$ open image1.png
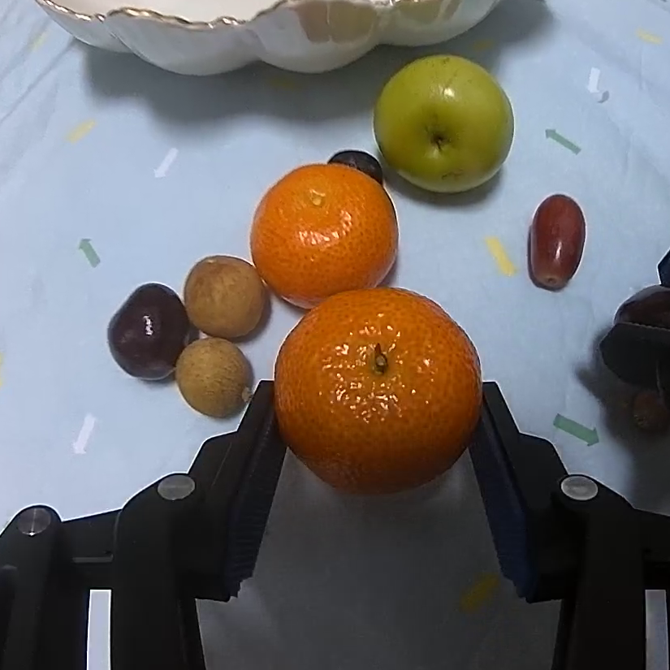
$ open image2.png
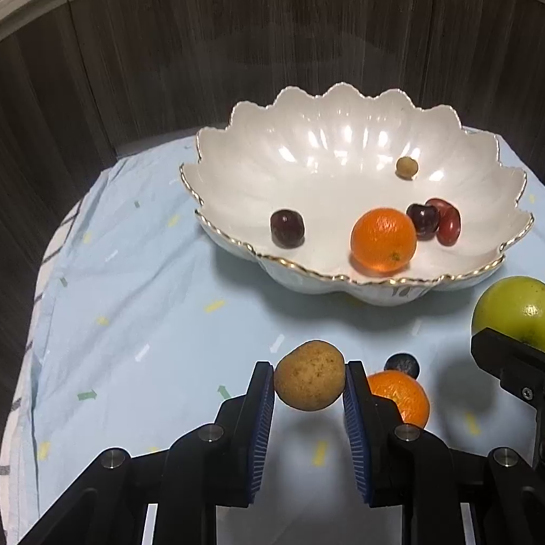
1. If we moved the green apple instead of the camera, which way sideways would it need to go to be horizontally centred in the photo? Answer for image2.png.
Left.
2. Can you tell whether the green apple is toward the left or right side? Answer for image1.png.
Right.
